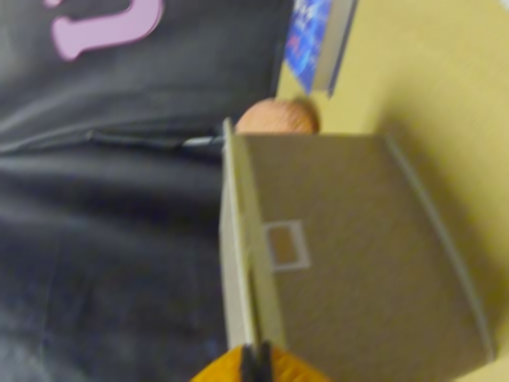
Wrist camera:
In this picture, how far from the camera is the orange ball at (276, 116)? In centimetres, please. 53.5 cm
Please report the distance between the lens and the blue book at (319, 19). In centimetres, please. 39.5 cm
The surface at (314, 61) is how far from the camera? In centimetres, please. 43.8 cm
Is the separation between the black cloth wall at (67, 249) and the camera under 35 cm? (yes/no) no
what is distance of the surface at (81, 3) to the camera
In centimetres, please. 61.9 cm
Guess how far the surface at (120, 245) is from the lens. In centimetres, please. 76.3 cm
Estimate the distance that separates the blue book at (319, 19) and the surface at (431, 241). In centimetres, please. 36.5 cm
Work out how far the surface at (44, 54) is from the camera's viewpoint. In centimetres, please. 71.7 cm
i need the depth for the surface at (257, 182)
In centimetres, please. 24.1 cm
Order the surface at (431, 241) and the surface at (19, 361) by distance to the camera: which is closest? the surface at (431, 241)
